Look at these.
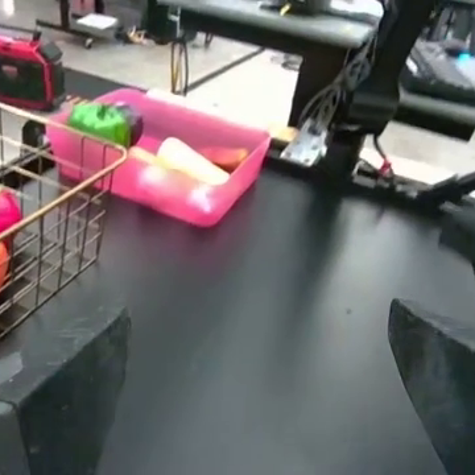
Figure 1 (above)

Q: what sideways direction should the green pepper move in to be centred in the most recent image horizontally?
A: right
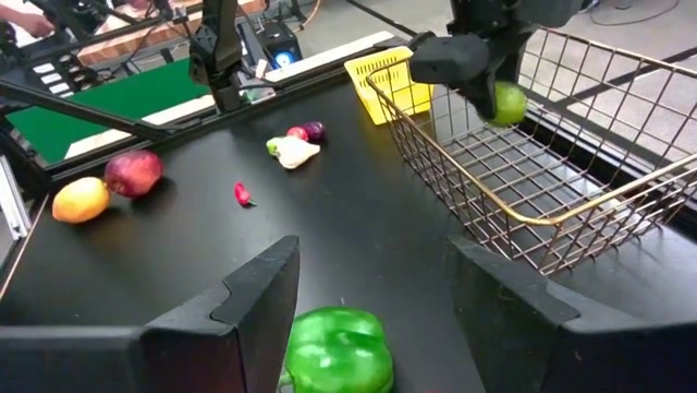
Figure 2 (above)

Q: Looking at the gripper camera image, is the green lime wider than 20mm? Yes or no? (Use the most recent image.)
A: yes
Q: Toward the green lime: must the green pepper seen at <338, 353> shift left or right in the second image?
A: right
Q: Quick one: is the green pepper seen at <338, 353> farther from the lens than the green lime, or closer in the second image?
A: closer
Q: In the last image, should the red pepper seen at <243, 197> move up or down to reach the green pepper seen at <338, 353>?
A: down
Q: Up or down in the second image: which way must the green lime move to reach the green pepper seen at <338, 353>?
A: down
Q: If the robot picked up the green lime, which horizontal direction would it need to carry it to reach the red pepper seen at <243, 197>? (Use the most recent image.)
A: left
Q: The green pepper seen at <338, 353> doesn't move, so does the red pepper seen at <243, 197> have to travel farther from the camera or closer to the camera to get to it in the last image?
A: closer
